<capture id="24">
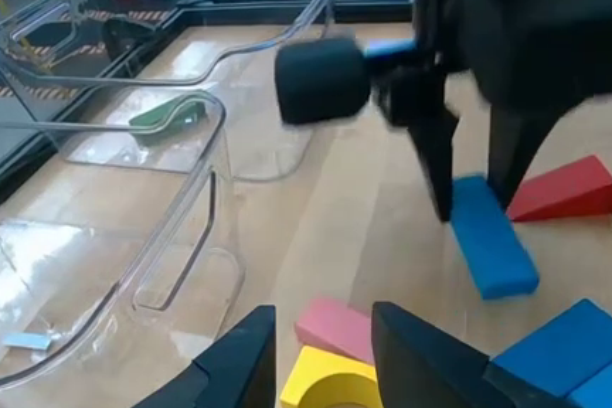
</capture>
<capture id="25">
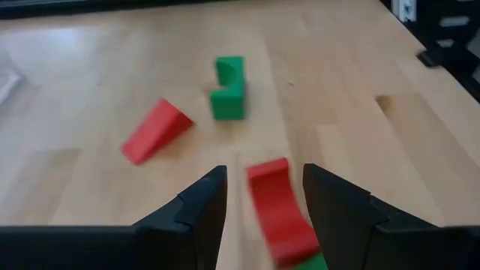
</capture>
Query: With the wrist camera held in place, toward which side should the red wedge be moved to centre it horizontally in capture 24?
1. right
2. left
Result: 2
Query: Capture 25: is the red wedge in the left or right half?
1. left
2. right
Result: 1
